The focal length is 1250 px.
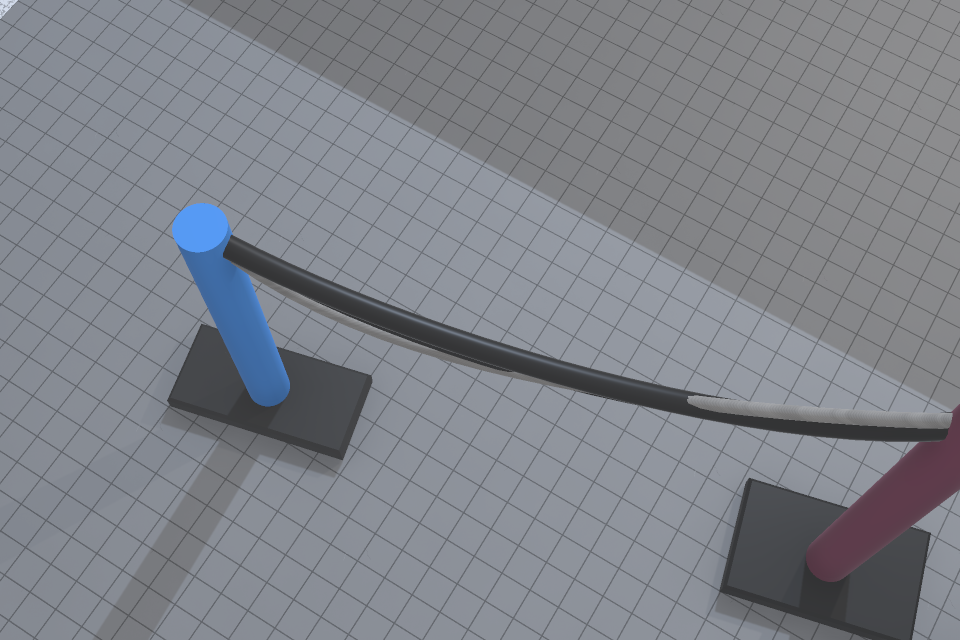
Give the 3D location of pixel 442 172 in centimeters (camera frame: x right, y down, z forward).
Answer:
(-2.6, -10.3, 86.8)

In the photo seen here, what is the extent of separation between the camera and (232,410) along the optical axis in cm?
78.2

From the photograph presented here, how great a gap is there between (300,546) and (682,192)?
1.155 ft

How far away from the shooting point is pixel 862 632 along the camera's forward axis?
0.732m

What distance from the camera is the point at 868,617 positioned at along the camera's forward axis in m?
0.733

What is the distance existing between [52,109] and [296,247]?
0.211 metres

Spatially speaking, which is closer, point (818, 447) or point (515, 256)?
point (818, 447)

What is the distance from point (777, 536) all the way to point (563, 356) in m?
0.176

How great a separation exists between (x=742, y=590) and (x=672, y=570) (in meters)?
0.044

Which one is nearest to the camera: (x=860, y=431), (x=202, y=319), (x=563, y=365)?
(x=860, y=431)

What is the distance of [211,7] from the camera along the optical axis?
3.028 ft

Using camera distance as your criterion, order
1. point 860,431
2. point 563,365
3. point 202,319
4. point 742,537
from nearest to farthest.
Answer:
point 860,431 < point 563,365 < point 742,537 < point 202,319

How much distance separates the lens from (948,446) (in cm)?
52.5

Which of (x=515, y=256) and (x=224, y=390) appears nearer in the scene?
(x=224, y=390)

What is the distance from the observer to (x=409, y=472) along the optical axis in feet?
2.566

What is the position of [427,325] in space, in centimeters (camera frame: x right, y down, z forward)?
(-2.6, 0.3, 61.2)

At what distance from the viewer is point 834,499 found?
77.6cm

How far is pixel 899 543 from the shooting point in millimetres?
750

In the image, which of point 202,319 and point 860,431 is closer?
point 860,431

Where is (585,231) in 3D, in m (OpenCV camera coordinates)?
(0.072, -0.060, 0.850)

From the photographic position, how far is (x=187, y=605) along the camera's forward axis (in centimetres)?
74.9

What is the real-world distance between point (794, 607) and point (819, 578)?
0.077 ft

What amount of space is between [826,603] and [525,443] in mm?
204
